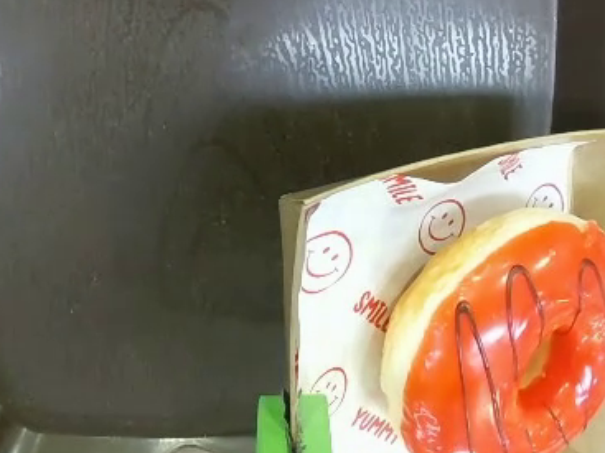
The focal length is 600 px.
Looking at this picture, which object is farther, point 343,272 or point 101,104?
point 101,104

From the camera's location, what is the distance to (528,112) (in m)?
0.223

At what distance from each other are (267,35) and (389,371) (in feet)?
0.414

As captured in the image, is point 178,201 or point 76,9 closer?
point 76,9

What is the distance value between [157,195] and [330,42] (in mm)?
87

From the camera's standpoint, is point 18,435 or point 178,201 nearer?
point 178,201

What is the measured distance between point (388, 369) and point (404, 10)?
0.131 meters

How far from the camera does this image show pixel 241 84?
0.213 metres

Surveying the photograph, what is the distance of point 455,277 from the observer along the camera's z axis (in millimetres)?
146

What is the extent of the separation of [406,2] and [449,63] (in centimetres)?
2.8

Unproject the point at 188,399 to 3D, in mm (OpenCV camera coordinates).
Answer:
(-51, 77, 257)

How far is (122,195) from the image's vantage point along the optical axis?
225 mm

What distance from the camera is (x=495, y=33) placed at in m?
0.212

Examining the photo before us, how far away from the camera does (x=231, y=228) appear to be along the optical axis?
0.759 ft

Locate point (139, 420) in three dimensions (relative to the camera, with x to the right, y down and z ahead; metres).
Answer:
(-0.076, 0.090, 0.260)

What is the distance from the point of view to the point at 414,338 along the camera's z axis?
5.72 inches

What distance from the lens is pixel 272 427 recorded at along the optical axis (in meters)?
0.125
